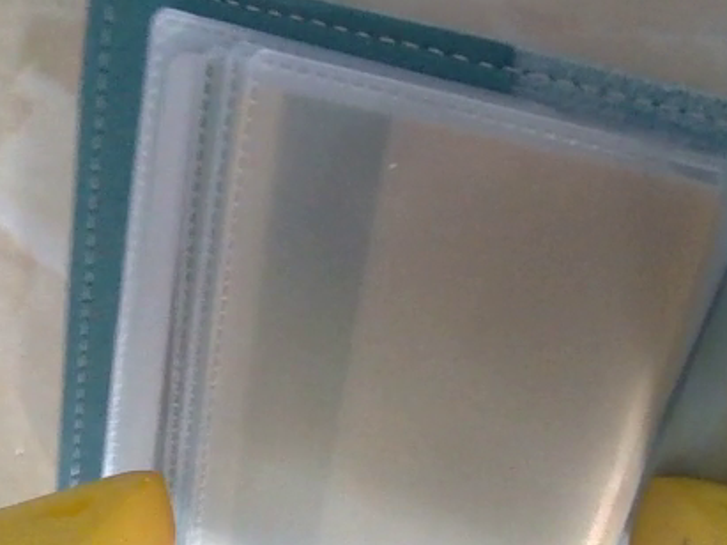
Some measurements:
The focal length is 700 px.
Query: From the wrist cam's point of view, where is the card holder at 407,273 relative to the gripper's aim, horizontally and vertically?
Result: Left 0.2 cm; up 3.4 cm
Query: Guess how far the card holder at 407,273 is from the lens.
Result: Around 8.1 cm
